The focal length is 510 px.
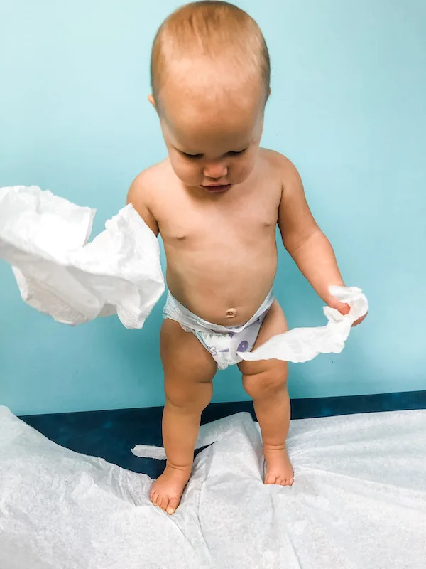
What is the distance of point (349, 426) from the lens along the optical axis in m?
0.95

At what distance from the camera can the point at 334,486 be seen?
2.63ft

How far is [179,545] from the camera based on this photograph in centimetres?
71

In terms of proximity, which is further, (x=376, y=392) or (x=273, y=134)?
(x=376, y=392)

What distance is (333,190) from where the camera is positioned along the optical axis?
907 mm

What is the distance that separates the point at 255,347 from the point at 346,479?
27cm

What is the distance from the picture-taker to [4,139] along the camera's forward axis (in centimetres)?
83

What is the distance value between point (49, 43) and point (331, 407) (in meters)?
0.83

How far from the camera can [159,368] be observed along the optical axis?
993 millimetres

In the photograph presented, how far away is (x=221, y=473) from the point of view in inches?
32.8

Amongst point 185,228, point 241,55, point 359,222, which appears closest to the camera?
point 241,55

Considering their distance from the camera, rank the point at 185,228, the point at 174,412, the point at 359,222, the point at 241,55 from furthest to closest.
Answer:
the point at 359,222, the point at 174,412, the point at 185,228, the point at 241,55

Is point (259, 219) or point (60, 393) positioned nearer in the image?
point (259, 219)

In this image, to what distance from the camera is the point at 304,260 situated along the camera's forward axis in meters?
0.73

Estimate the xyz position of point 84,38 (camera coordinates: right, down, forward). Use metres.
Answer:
(-0.20, -0.39, 0.79)

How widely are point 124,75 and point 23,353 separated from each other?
0.53 metres

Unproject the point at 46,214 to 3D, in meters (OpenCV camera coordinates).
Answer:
(-0.19, -0.08, 0.58)

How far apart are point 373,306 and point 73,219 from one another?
647 mm

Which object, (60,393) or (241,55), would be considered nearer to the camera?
(241,55)

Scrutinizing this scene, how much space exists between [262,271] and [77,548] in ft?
1.50

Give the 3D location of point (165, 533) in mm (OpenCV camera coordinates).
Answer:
(-69, 361, 732)

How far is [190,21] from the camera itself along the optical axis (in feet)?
1.66

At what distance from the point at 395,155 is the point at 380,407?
0.49m
